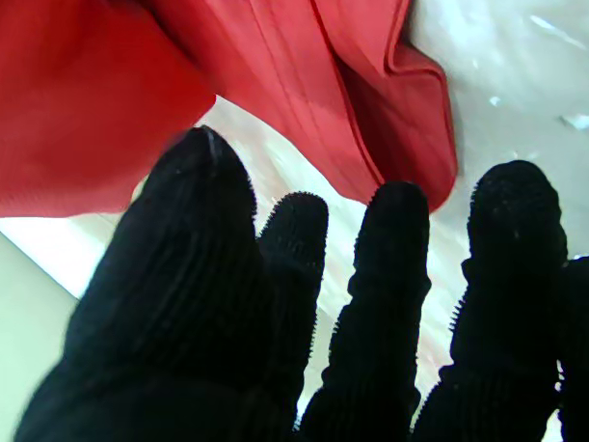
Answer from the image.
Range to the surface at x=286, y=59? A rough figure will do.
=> From where the picture was taken, the surface at x=286, y=59 is about 18 centimetres away.
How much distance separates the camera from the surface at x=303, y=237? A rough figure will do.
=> Looking through the camera, the surface at x=303, y=237 is about 14 centimetres away.
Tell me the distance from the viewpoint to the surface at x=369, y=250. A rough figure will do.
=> Along the camera's viewing axis, the surface at x=369, y=250 is 14 centimetres out.
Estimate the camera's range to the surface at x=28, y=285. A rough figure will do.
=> The surface at x=28, y=285 appears at a camera distance of 59 centimetres.
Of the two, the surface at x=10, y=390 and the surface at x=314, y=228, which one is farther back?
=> Given the surface at x=10, y=390 and the surface at x=314, y=228, the farther one from the lens is the surface at x=10, y=390.
